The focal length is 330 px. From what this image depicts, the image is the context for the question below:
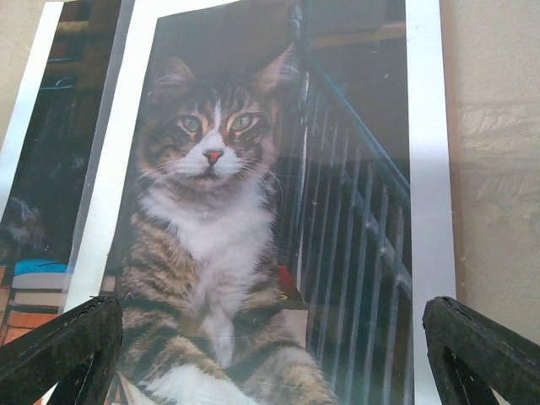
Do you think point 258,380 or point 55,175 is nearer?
point 258,380

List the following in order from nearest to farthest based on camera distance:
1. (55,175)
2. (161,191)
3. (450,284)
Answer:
(450,284), (161,191), (55,175)

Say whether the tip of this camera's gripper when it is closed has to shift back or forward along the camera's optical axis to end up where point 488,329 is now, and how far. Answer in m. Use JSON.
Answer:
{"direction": "back", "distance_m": 0.026}

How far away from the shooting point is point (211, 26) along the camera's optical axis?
0.22 meters

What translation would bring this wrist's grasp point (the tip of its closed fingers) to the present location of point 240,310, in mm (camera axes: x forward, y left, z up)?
(63, 15, -19)

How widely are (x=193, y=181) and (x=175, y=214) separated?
0.069 feet

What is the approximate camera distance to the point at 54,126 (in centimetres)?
24.3

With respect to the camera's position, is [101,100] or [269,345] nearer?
[269,345]

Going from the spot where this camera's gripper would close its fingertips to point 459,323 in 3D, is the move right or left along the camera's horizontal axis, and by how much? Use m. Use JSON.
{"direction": "right", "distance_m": 0.044}

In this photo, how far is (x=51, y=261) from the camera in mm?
207

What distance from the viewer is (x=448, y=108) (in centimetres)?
15.5

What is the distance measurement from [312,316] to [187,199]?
93 millimetres

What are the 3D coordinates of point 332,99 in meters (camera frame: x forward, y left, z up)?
(0.175, -0.033, 0.053)

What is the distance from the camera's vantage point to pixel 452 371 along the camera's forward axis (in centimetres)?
8.1

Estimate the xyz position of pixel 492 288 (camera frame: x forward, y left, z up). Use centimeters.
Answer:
(12.9, -8.8, -3.5)

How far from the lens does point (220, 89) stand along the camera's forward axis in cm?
20.2

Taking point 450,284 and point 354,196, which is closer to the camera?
point 450,284

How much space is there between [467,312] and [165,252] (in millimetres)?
147

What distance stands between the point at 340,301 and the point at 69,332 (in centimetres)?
10.6

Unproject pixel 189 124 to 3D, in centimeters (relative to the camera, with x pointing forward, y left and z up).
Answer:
(20.2, 5.0, 4.7)

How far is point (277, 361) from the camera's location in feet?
0.48

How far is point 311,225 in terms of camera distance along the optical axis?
159 millimetres

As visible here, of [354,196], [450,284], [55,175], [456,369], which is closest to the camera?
[456,369]

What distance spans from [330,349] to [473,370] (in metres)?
0.07

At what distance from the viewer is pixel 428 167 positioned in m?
0.15

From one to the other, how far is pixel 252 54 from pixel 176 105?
0.06 meters

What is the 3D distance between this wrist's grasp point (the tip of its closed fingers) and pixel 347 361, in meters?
0.06
